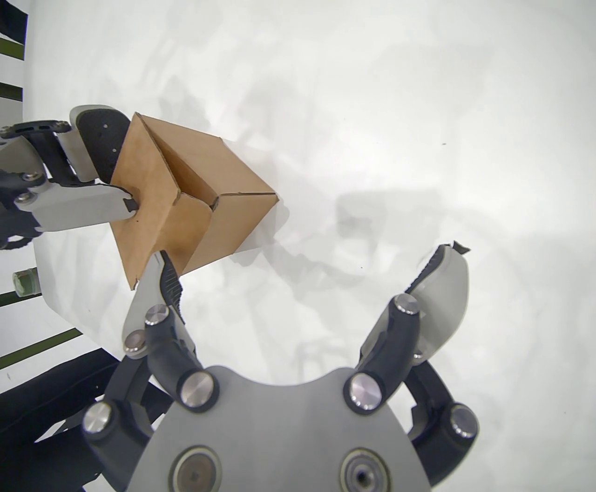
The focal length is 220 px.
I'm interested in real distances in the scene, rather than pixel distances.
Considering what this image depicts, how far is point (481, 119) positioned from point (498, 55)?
0.040 metres

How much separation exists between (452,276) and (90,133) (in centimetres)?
22.6

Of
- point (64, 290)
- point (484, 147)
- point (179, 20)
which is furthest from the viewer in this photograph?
point (64, 290)

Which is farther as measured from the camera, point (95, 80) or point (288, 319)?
point (95, 80)

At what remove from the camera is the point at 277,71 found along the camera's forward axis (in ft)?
0.591

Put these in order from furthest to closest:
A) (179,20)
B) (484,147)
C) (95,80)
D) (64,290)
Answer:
1. (64,290)
2. (95,80)
3. (179,20)
4. (484,147)

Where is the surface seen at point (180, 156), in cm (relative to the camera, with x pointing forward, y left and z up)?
(14.0, 6.9, 4.8)

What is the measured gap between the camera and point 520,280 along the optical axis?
142mm

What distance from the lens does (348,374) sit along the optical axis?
0.205 feet

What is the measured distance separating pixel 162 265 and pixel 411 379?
4.57 inches

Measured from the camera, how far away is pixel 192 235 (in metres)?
0.145

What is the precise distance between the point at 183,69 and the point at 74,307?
1.498ft

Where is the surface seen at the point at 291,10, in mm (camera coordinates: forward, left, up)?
(166, -1, 174)

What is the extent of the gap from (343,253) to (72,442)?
2.797 ft

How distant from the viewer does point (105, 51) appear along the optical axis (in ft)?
0.811

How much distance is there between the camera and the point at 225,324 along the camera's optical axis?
251mm

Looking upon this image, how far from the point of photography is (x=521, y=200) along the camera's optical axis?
0.443ft

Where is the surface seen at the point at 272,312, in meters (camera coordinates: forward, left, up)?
(0.223, 0.019, -0.079)

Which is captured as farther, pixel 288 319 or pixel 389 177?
pixel 288 319

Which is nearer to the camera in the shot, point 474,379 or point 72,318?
point 474,379

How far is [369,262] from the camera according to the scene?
179mm

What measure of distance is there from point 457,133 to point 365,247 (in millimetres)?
100

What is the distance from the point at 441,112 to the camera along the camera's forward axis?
0.144m
